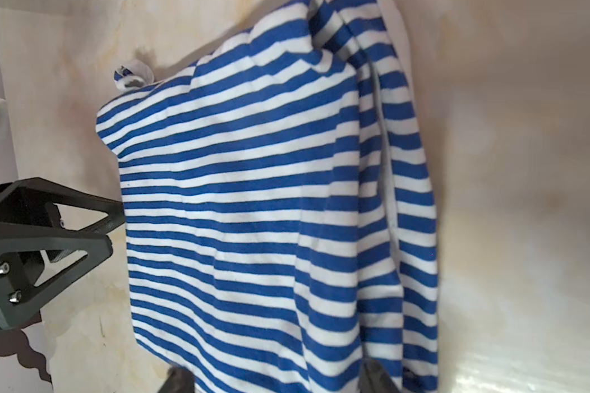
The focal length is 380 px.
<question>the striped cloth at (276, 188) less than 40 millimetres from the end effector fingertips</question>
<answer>no</answer>
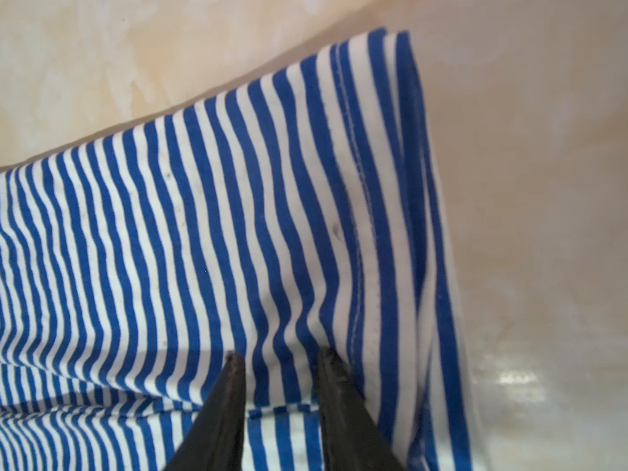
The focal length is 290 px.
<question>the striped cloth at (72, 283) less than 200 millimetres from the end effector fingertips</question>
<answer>yes</answer>
